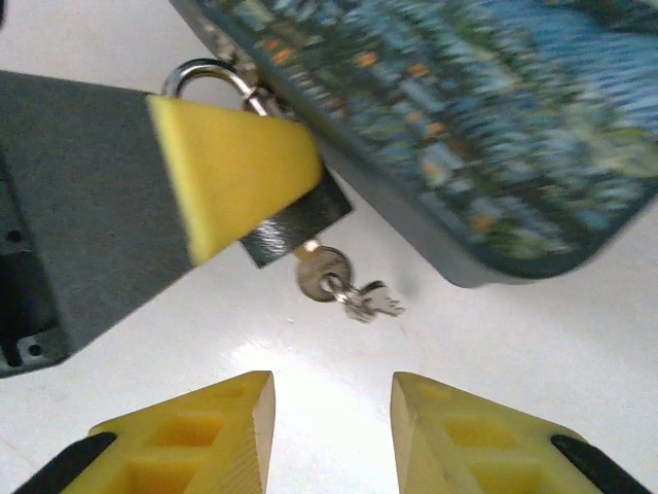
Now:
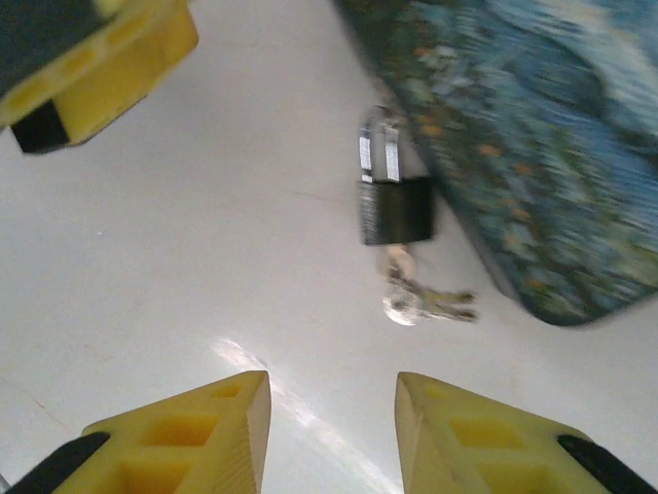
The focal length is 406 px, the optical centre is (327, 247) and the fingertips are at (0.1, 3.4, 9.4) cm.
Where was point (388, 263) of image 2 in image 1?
[317, 275]
